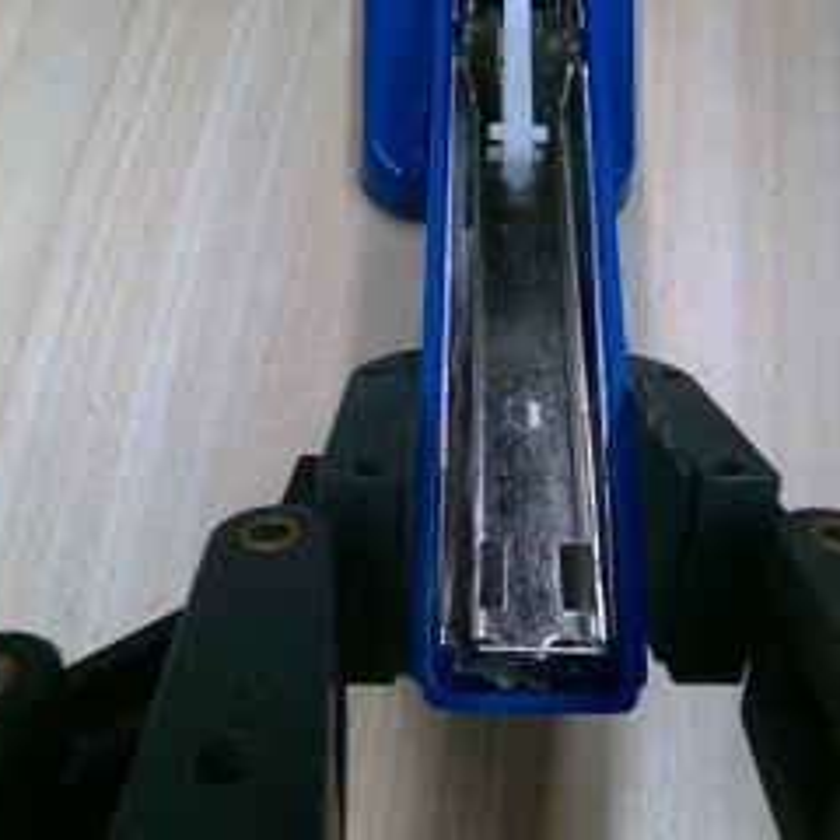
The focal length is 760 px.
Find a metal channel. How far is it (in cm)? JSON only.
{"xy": [523, 551], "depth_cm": 8.4}
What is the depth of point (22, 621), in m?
0.112
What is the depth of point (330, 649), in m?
0.057
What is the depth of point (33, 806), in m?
0.053
